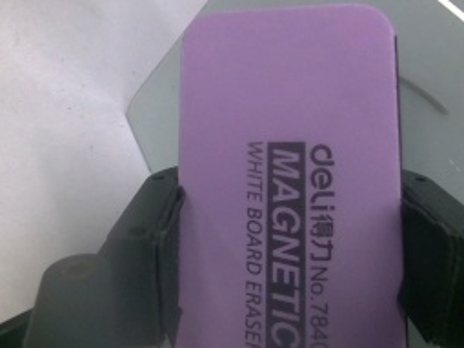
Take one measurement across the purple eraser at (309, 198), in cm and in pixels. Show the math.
True size: about 4.1 cm
Edge pixels: (186, 198), (399, 198)
Apparent size = 399 - 186 = 213 px
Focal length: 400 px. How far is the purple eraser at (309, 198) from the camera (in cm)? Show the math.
Depth = focal length * true size / apparent size = 400 * 4.1 / 213 = 7.7 cm
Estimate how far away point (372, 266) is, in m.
0.072
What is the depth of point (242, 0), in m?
0.146
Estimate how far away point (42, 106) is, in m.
0.166
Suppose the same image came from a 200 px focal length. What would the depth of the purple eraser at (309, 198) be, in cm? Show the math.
Depth = focal length * true size / apparent size = 200 * 4.1 / 213 = 3.8 cm
